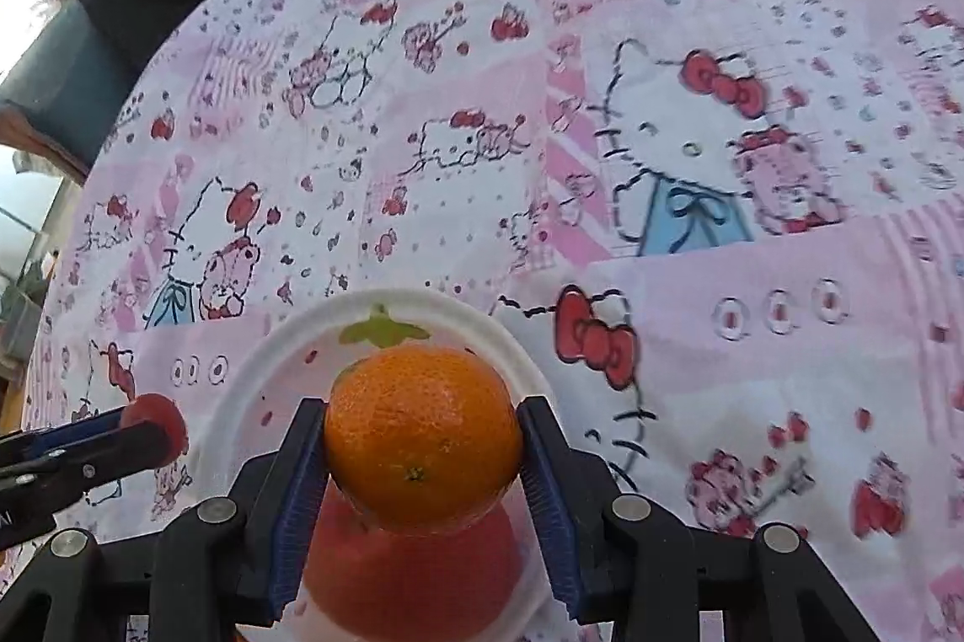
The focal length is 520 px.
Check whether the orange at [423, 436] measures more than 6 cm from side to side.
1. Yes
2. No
2
